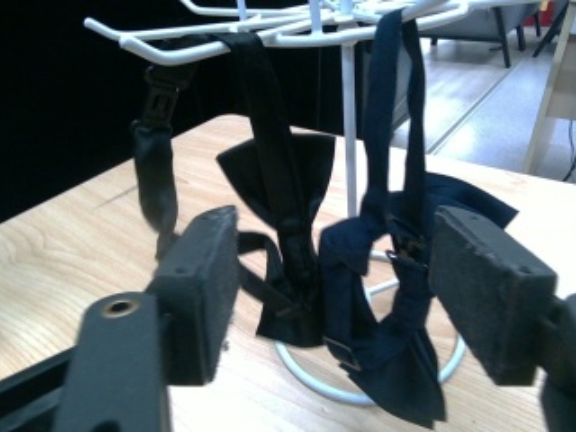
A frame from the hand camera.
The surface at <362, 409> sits 23.0 cm from the camera.
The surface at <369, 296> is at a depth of 30.0 cm.
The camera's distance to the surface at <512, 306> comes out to 6.7 cm.
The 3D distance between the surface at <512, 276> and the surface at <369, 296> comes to 24.1 cm.
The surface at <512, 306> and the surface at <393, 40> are 7.9 cm apart.
